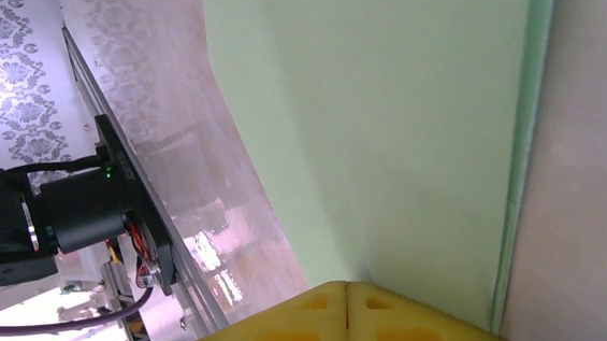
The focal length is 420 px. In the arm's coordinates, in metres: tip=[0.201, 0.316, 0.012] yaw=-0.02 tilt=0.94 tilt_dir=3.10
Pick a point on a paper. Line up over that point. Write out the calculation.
Paper: pixel (388, 75)
Going straight down, the gripper lands at: (367, 292)
Error right in the image: about 0.006 m
Error up in the image: about 0.052 m
Image right, in the arm's axes = (cos(yaw), sin(yaw)) = (cos(-0.02), sin(-0.02)) = (1.000, -0.020)
Image up, in the arm's axes = (-sin(yaw), cos(yaw)) = (0.020, 1.000)
Move = error right * image right + error up * image up = 0.006 * (1.000, -0.020) + 0.052 * (0.020, 1.000) = (0.007, 0.052) m
New position = tip + move = (0.201, 0.316) + (0.007, 0.052) = (0.208, 0.368) m
Length of the move = sqrt(0.007^2 + 0.052^2) = 0.052 m
Lined up already (within 0.02 m)? 0.052 >= 0.02, so no
